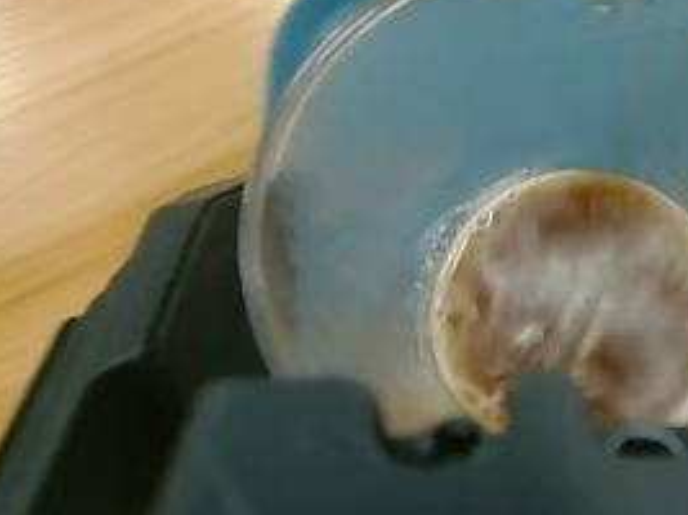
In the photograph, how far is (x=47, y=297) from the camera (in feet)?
0.84

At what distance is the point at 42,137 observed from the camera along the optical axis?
0.892 ft

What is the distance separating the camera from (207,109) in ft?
0.81

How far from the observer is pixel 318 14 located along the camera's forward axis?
0.23 m

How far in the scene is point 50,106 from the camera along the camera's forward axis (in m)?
0.27

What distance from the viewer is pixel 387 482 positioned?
5.3 cm

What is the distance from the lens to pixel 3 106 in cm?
28.2

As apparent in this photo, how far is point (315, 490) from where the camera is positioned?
0.178ft
